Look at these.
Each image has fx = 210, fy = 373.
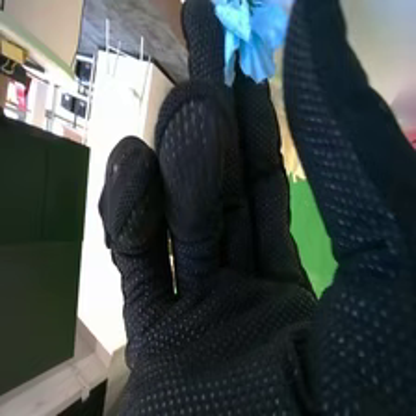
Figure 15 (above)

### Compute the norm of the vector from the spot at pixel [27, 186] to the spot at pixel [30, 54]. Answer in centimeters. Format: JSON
{"result_cm": 18.1}

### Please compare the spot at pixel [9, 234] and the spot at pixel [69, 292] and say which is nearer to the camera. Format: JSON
{"result": "spot at pixel [9, 234]"}

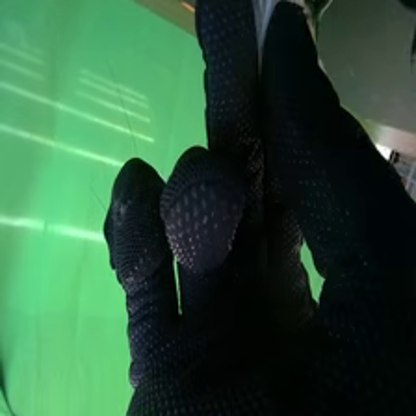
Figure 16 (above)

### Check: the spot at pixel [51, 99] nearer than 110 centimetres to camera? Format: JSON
{"result": true}

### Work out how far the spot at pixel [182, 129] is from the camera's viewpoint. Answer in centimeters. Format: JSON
{"result_cm": 71.4}

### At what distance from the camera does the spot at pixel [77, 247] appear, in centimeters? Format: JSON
{"result_cm": 68.6}

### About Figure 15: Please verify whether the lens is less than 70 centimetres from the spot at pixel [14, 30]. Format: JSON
{"result": true}

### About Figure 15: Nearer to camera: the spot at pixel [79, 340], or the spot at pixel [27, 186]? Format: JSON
{"result": "spot at pixel [27, 186]"}

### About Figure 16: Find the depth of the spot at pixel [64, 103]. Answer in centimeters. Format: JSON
{"result_cm": 60.4}

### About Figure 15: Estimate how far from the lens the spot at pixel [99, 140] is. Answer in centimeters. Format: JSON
{"result_cm": 306.3}

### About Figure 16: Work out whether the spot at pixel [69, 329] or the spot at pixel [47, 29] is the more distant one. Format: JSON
{"result": "spot at pixel [69, 329]"}

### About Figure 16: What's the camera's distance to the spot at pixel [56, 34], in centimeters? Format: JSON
{"result_cm": 57.2}

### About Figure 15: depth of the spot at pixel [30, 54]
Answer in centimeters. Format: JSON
{"result_cm": 40.8}

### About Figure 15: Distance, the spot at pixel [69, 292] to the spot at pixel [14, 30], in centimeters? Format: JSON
{"result_cm": 39.5}

